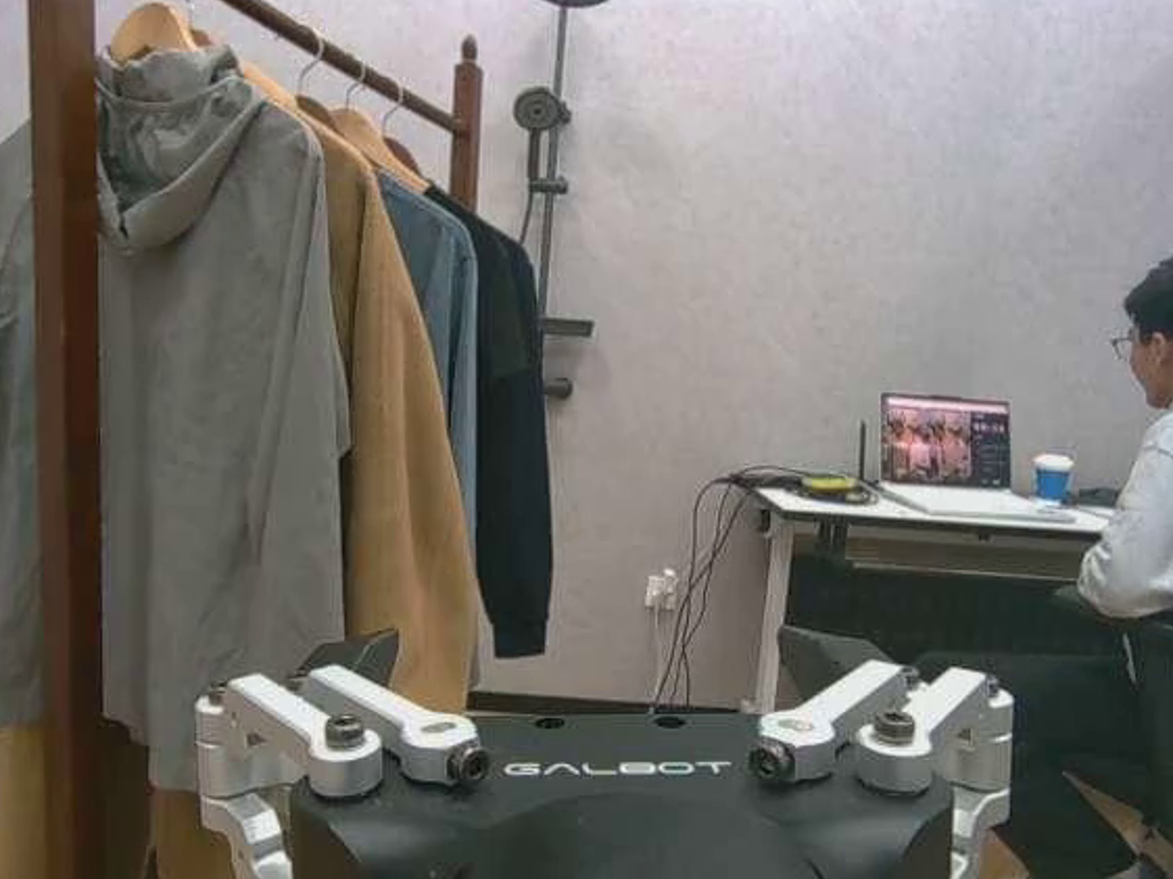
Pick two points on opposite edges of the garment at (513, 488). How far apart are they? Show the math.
Physical span ≈ 65.1 cm
Edges: (478, 218), (536, 655)
Span in pixels = √((536 − 478)² + (655 − 218)²) = 441 px
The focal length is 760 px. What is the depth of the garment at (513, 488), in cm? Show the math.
Distance from the camera = focal length × physical span ÷ span in pixels = 760 × 65.1 ÷ 441 = 112.2 cm
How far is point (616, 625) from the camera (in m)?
2.104
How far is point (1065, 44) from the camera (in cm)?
198.6
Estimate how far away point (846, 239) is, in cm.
201.0
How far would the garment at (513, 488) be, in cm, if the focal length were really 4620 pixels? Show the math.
Distance from the camera = focal length × physical span ÷ span in pixels = 4620 × 65.1 ÷ 441 = 682.0 cm
